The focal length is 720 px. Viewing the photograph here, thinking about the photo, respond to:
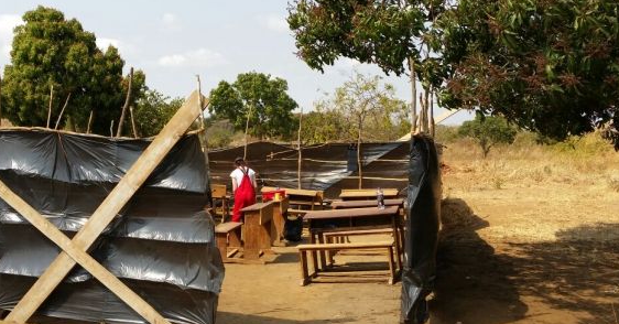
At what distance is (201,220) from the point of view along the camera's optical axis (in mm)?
6516

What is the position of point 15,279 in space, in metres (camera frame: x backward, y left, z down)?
(-6.91, 2.89, 1.16)

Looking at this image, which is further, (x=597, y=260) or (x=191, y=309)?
(x=597, y=260)

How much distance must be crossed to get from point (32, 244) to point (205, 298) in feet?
6.15

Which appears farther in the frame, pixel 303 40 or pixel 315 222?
pixel 315 222

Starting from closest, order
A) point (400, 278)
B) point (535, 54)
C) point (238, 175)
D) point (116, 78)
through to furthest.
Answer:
point (535, 54) → point (400, 278) → point (238, 175) → point (116, 78)

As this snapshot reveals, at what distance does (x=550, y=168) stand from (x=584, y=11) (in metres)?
21.5

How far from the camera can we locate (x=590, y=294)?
28.3 ft

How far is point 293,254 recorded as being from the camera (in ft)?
41.6

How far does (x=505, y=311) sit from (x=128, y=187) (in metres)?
4.12

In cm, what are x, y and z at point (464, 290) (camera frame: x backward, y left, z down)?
(-880, -186, 155)

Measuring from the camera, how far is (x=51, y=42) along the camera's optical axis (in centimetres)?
2686

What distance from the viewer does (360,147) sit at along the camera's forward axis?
16.4 m

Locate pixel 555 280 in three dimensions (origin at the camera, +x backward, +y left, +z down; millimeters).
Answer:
(-9474, -3157, 1525)

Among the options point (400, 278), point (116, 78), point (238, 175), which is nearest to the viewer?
point (400, 278)

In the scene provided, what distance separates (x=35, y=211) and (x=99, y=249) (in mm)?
772

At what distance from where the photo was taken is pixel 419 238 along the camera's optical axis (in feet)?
22.2

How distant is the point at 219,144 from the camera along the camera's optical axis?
34052mm

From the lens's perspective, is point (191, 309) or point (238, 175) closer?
point (191, 309)

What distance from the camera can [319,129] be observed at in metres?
27.7

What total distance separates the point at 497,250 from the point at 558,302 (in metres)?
3.69

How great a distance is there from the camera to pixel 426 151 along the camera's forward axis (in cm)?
691

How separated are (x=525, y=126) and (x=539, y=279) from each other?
275 cm
